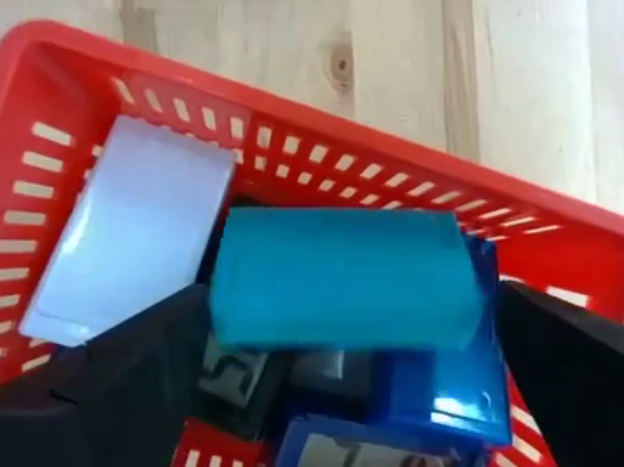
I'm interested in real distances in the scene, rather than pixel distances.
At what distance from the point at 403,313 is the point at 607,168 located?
0.415ft

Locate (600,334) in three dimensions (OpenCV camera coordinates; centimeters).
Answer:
(4.7, 1.6, 7.5)

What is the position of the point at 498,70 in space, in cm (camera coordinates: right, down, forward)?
(6.7, -5.8, 16.6)

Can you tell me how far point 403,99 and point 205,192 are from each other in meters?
0.08

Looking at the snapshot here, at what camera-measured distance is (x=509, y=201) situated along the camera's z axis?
11.2 cm

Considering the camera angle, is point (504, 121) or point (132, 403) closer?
point (132, 403)

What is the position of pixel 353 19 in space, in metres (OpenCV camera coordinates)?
(0.014, -0.074, 0.160)

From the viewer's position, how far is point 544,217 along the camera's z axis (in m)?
0.12

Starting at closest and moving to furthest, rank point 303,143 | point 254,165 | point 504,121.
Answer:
point 303,143, point 254,165, point 504,121

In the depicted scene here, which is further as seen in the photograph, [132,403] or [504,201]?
[504,201]

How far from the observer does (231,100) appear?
99 millimetres

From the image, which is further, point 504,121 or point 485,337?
point 504,121

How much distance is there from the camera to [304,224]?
111 mm

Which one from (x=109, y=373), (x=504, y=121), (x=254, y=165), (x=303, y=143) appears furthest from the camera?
(x=504, y=121)

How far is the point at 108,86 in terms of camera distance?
0.11 m

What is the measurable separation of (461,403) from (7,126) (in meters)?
0.12

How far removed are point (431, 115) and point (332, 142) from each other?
0.237ft

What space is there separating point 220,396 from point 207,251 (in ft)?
0.12

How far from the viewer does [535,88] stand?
167mm

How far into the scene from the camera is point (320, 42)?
0.521ft

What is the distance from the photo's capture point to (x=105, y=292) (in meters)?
0.12

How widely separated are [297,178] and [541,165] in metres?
0.09

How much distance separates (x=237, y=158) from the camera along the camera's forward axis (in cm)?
12.9
